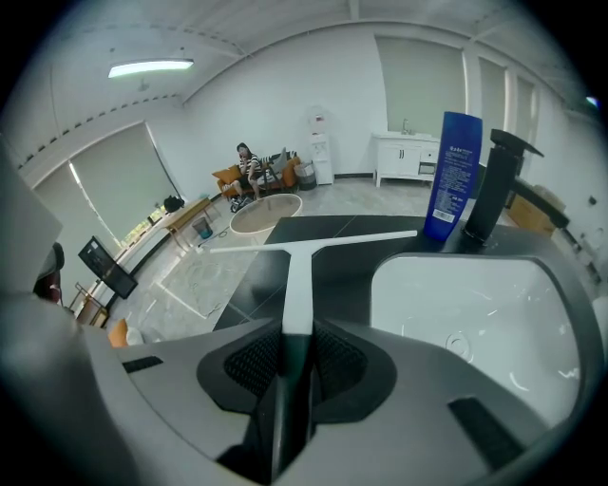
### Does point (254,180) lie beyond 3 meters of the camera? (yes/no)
No

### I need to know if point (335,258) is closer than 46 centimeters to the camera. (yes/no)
Yes

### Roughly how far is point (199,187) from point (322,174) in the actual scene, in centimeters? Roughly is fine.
Approx. 292 centimeters

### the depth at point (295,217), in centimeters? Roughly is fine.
Approx. 31 centimeters

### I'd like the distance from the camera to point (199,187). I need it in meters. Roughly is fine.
Approx. 2.94 meters

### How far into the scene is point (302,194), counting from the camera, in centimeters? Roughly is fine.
Approx. 230 centimeters

